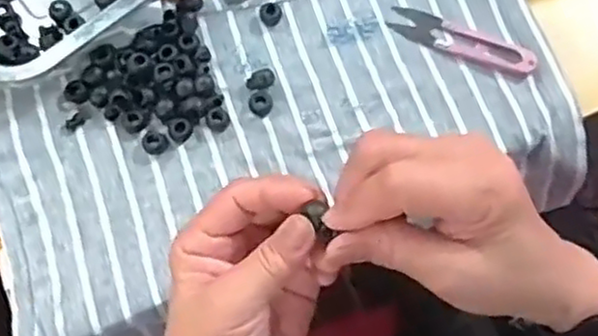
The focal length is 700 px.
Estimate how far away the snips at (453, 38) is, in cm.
48.5
